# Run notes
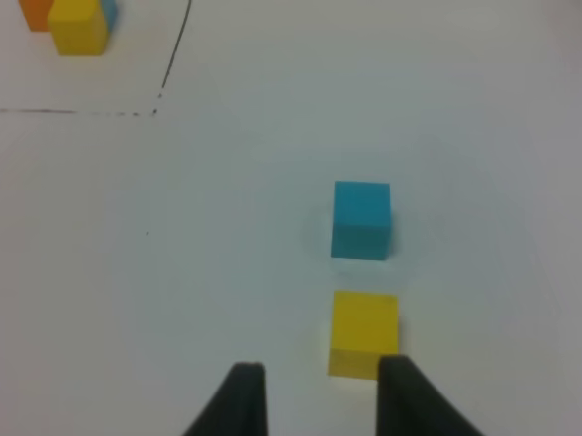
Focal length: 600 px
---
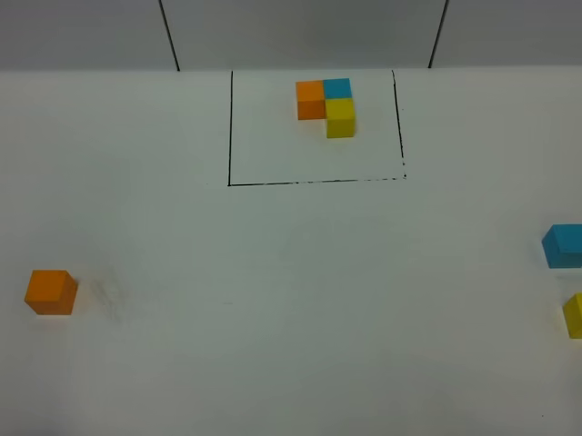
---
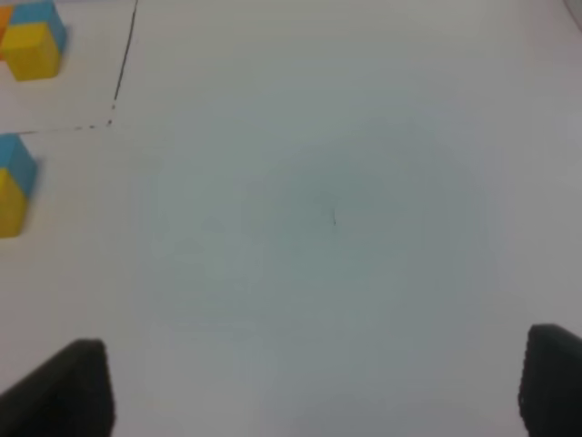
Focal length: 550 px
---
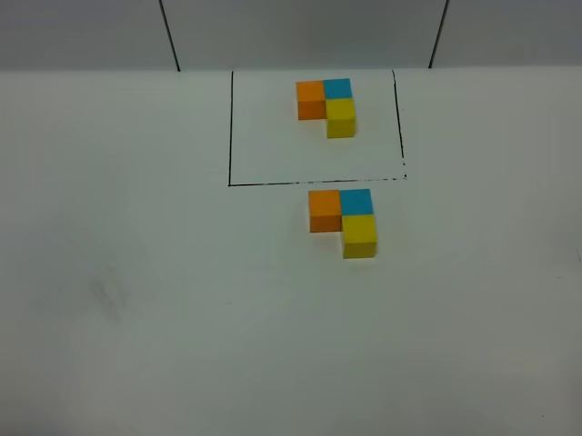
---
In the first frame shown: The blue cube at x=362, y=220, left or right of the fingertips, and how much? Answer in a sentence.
It's 5.1 cm right.
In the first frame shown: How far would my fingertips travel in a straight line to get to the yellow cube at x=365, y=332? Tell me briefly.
23.9 cm in a straight line.
